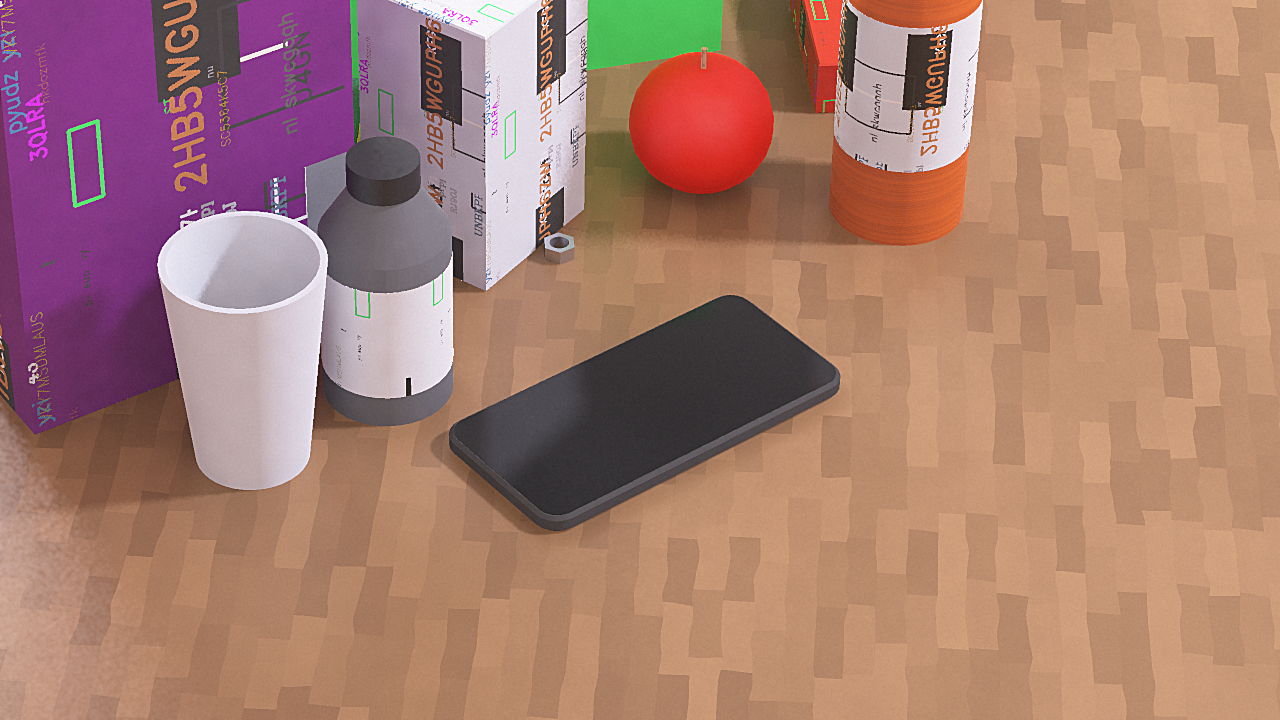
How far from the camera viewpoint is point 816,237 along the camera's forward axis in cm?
167.3

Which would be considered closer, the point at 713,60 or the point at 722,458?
the point at 722,458

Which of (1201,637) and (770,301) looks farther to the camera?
(770,301)

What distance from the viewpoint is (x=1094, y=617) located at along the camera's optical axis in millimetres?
1483

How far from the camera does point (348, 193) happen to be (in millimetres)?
1519

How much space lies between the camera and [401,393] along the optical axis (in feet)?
5.100

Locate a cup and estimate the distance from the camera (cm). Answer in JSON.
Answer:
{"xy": [246, 341], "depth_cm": 147.2}

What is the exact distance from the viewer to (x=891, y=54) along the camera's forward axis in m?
1.608

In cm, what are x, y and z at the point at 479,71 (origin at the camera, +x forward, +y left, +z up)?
(156.6, 6.7, 12.0)

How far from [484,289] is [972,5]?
24.3 centimetres

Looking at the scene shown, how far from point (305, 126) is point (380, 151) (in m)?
0.048

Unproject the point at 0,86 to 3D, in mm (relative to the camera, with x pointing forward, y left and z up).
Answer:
(1445, 245, 105)

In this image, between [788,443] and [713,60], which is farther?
[713,60]

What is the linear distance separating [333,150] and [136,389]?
129 millimetres

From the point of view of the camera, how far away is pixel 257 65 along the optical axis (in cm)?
151.6

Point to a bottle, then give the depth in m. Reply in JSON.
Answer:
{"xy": [387, 290], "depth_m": 1.520}

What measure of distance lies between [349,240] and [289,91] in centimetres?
6.9

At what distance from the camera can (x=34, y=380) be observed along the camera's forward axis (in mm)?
1537

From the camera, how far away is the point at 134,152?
4.930 feet
